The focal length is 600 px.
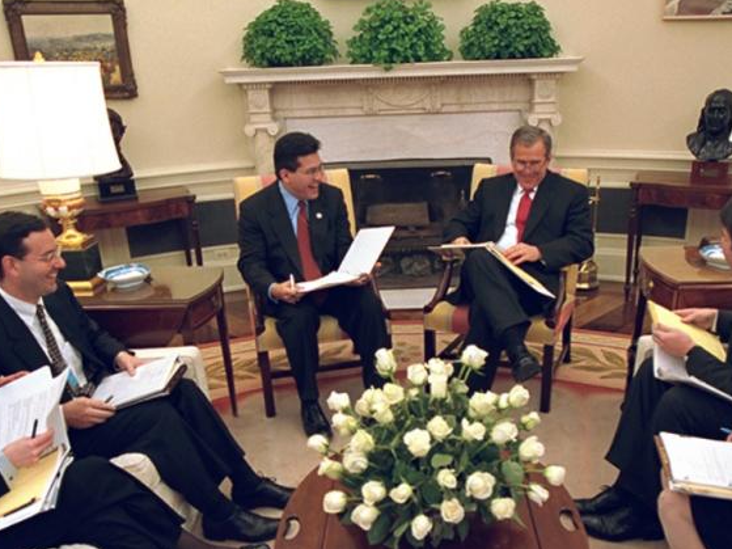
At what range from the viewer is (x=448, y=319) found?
2.66 metres

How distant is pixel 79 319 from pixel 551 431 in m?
1.92

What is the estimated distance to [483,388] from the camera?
8.39 feet

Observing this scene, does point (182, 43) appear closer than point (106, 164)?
No

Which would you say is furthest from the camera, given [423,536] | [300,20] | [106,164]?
[300,20]

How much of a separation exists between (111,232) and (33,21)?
1.36 meters

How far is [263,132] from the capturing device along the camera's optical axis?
4002mm

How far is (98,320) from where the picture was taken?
2338 millimetres

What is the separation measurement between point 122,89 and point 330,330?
2.38m

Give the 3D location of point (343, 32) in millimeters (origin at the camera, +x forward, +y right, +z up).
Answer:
(3989, -149, 1615)

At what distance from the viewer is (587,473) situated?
230cm

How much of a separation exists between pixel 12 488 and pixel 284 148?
1.63m

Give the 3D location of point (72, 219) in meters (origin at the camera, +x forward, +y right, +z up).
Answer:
(2.48, -1.21, 0.23)

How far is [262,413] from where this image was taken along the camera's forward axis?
2826mm

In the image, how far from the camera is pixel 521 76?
12.8ft

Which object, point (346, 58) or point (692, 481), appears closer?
point (692, 481)

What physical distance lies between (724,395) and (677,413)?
16 centimetres

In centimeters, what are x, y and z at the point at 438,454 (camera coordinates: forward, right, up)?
(134, 16, -40)

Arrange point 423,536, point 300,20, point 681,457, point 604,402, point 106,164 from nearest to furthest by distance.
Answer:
point 423,536
point 681,457
point 106,164
point 604,402
point 300,20

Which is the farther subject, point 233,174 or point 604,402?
point 233,174

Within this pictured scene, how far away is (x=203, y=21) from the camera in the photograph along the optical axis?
3.92m

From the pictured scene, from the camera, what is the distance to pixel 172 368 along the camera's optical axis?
201 centimetres

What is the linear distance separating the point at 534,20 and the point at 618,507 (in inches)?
111
